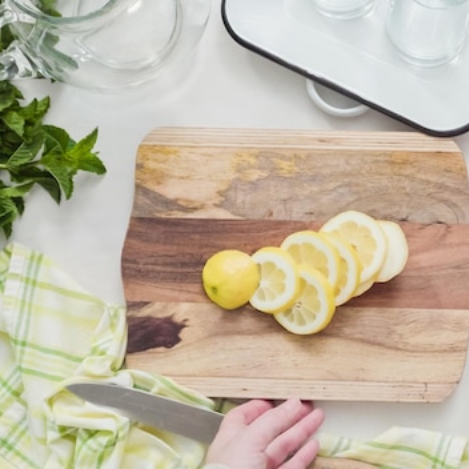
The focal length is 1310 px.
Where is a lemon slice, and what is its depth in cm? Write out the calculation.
Position in the image: (361, 240)
Endpoints: (341, 212), (380, 269)
Size in pixels = sqrt((380 - 341)**2 + (269 - 212)**2) = 69 px
Physical size ~ 5.9 cm
Distance from the camera = focal length * physical size / size in pixels = 1310 * 5.9 / 69 = 112.0 cm
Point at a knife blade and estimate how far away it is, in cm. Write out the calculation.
Position in the image: (152, 409)
Endpoints: (67, 385), (217, 429)
Size in pixels = sqrt((217 - 67)**2 + (429 - 385)**2) = 156 px
Physical size ~ 13.5 cm
Distance from the camera = focal length * physical size / size in pixels = 1310 * 13.5 / 156 = 113.4 cm
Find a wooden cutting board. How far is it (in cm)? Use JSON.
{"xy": [276, 205], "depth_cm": 116.5}
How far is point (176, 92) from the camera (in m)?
1.199
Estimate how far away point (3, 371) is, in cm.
117.1
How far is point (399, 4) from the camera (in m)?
1.160
